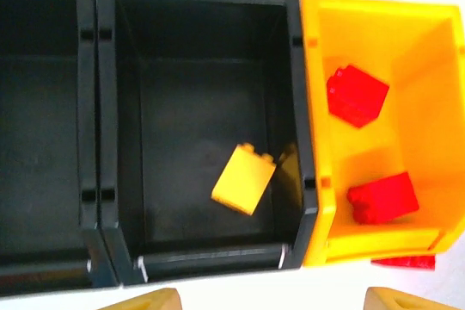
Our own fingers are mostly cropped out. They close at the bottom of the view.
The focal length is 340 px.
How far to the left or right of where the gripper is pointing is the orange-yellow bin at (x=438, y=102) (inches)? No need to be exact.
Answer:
5 in right
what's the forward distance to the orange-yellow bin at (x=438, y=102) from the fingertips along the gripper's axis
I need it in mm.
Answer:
185 mm
